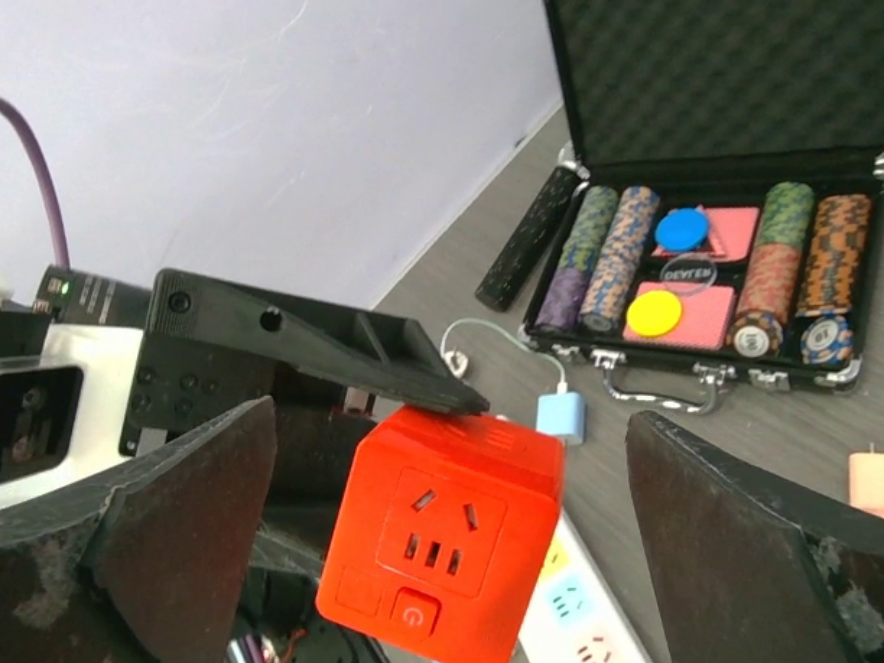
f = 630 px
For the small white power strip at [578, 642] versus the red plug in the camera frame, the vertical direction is down.
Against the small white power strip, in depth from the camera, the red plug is closer.
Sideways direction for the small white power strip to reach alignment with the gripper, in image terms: left.
